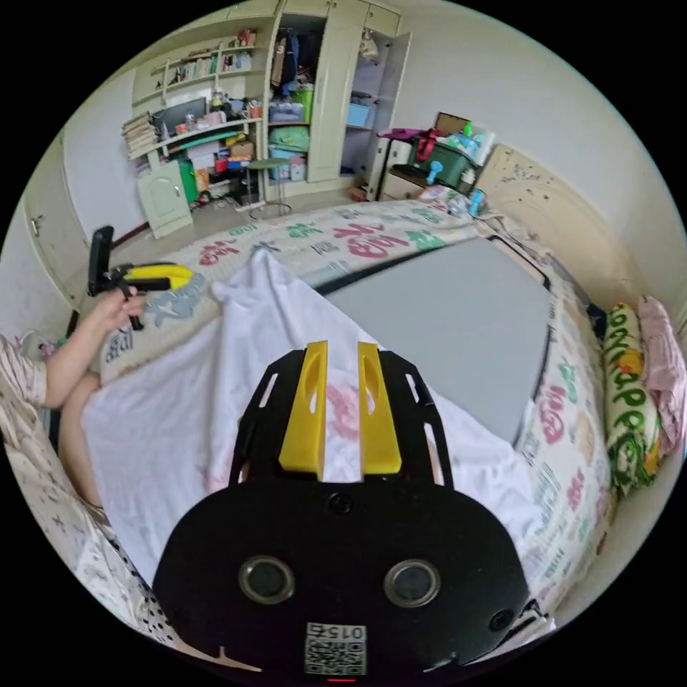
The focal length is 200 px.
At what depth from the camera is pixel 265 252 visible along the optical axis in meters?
0.596

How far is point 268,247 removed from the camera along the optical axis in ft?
2.153

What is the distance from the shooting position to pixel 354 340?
0.442 m

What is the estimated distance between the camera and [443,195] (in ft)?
4.527

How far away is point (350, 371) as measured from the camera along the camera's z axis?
409 millimetres
